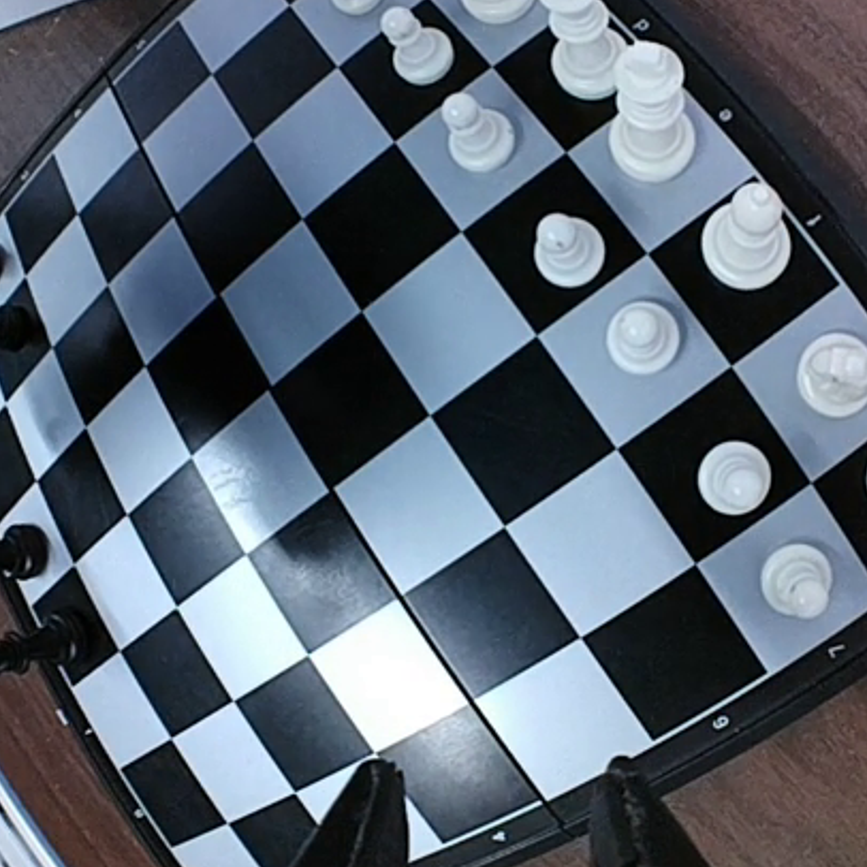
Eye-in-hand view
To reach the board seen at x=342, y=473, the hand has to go left.
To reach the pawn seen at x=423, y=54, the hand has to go left.
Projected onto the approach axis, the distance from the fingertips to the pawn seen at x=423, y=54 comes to 12.7 centimetres.
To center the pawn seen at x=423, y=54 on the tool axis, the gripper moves 1.8 centimetres left and 10.0 centimetres up.
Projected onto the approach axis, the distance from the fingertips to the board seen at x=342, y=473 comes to 9.2 centimetres.
